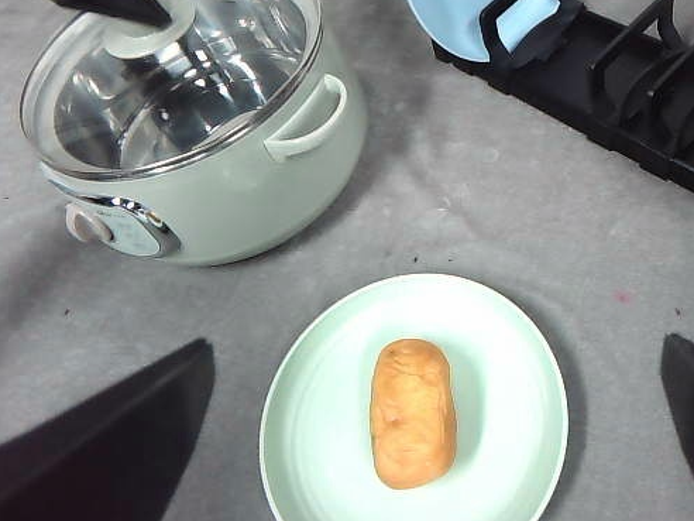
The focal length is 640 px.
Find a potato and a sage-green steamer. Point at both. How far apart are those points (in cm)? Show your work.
Potato: pixel (412, 411), depth ≈ 38.0 cm
Sage-green steamer: pixel (244, 191), depth ≈ 45.3 cm
Offset in the image plane ≈ 18.0 cm
Depth offset = 45.3 - 38.0 = 7.3 cm
Total distance = √(offset in the image plane² + depth offset²) = √(18.0² + 7.3²) = 19.4 cm
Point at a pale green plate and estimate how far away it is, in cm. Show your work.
Position in the image: (509, 388)
Opposite edges: (263, 409), (567, 409)
Size in the image = 567 - 263 = 304 px
Actual size ≈ 20.0 cm
Depth = focal length · actual size / size in the image = 640 · 20.0 / 304 = 42.1 cm
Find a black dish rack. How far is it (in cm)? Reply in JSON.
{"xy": [653, 95], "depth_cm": 46.0}
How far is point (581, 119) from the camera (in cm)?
53.4
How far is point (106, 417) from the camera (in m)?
0.091
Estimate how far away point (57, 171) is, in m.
0.447
